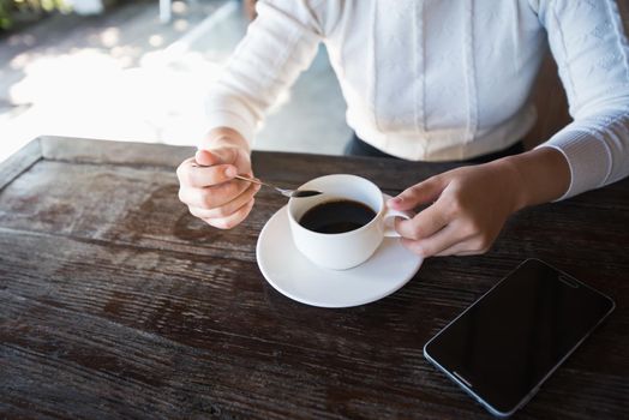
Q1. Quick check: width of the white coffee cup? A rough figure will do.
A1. around 8 cm

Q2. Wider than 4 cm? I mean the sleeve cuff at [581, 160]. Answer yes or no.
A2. yes

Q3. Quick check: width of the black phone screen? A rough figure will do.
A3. around 8 cm

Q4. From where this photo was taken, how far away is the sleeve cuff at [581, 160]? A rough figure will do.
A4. around 62 cm

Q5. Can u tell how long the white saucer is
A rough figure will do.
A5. around 14 cm

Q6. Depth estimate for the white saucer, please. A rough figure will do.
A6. around 58 cm

